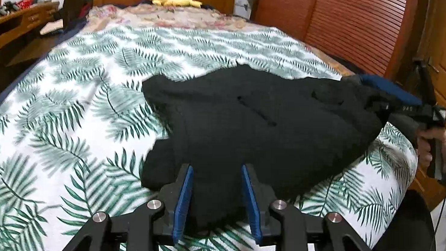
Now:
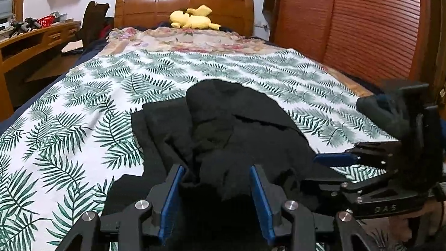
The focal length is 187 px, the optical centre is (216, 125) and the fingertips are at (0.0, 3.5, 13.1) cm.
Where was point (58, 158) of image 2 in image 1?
[56, 136]
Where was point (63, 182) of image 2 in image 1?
[67, 161]
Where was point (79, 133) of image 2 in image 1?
[77, 107]
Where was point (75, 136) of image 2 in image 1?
[73, 111]
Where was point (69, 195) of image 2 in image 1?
[77, 174]
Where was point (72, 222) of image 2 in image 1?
[87, 206]
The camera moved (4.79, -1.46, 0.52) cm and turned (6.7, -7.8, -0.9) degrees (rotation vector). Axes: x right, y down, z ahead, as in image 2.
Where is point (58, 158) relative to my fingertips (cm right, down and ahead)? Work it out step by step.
In image 1: (56, 136)
Lens distortion: too large to triangulate
Depth ≈ 20.2 cm
Right of the camera ≈ -23.8 cm
Down from the camera ≈ 4.9 cm
Offset = (right, down, depth) - fingertips = (-23.8, 4.9, 20.2) - (0.0, 3.5, 13.1) = (-23.8, 1.4, 7.1) cm
Between the fingers? no
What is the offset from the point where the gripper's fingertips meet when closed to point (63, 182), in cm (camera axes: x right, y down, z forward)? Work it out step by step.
In image 1: (67, 161)
Lens distortion: too large to triangulate
Depth ≈ 17.2 cm
Right of the camera ≈ -19.7 cm
Down from the camera ≈ 7.3 cm
Offset = (right, down, depth) - fingertips = (-19.7, 7.3, 17.2) - (0.0, 3.5, 13.1) = (-19.7, 3.8, 4.1) cm
Between the fingers? no
